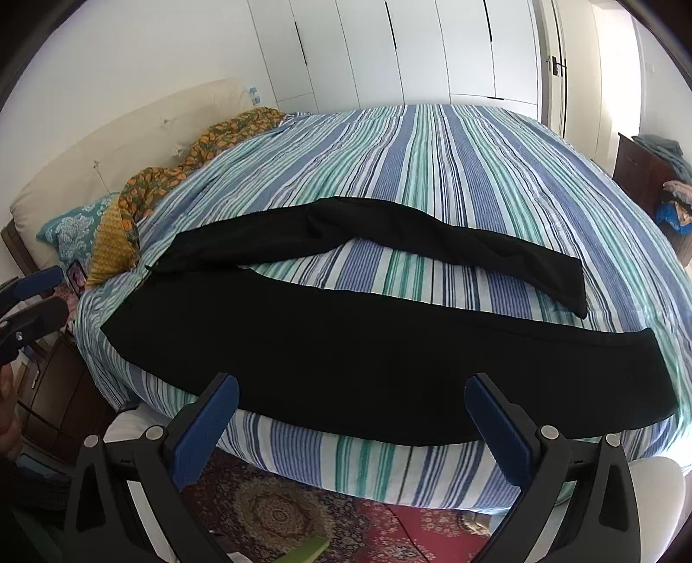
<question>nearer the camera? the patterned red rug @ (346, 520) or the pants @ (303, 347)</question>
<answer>pants</answer>
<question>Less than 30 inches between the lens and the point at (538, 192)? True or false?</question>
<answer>True.</answer>
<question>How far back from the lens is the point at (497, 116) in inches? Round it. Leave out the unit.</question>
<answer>38</answer>
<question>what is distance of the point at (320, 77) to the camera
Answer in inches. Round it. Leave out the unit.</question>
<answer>70</answer>
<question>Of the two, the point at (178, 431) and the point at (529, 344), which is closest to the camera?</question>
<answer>point at (178, 431)</answer>
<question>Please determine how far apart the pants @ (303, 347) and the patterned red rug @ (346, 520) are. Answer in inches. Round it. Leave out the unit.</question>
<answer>21</answer>
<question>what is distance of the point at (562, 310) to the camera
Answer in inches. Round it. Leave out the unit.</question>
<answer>10</answer>
